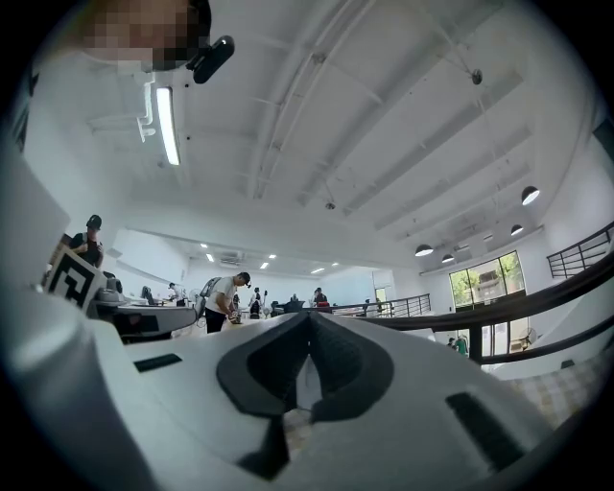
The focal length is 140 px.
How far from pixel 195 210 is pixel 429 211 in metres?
6.529

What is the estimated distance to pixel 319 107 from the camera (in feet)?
5.679

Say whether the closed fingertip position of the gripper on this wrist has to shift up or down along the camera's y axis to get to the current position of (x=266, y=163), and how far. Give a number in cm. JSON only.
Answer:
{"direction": "up", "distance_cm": 149.8}

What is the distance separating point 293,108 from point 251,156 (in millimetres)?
1158

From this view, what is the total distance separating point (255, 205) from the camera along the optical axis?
3342mm

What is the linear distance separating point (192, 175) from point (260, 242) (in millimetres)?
2199

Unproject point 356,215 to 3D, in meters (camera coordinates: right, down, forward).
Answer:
(1.544, -0.870, 4.477)

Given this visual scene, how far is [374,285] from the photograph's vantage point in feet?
17.965

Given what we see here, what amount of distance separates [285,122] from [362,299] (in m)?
6.110

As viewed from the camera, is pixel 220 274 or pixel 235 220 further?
pixel 220 274

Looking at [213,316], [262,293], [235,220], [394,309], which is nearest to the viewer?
[213,316]

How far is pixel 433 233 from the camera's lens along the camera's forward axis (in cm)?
476.5

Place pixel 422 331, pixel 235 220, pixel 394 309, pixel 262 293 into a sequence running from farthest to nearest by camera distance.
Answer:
pixel 262 293 > pixel 394 309 > pixel 235 220 > pixel 422 331

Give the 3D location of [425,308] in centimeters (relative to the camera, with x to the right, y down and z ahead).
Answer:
(541.5, 306.4, 526.5)

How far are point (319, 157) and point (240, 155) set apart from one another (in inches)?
60.29

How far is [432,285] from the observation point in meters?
5.380

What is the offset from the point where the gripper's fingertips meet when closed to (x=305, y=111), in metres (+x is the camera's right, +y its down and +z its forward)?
(-0.037, -2.066, 1.670)

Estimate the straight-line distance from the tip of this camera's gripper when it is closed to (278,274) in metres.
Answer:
6.443

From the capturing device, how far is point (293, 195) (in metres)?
3.555

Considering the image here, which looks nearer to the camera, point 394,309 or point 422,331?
point 422,331

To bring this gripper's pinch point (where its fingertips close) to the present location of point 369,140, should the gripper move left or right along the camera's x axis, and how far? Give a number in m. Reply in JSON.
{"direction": "right", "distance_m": 1.162}

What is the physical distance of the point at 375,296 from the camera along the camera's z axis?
17.239 feet

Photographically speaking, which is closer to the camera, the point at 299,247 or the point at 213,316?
the point at 213,316

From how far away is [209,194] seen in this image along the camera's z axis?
2.906m

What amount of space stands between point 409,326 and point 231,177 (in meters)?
3.610

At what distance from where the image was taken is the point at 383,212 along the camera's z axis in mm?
4298

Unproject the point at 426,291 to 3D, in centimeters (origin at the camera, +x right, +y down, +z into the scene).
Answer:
(555.8, 230.4, 550.8)
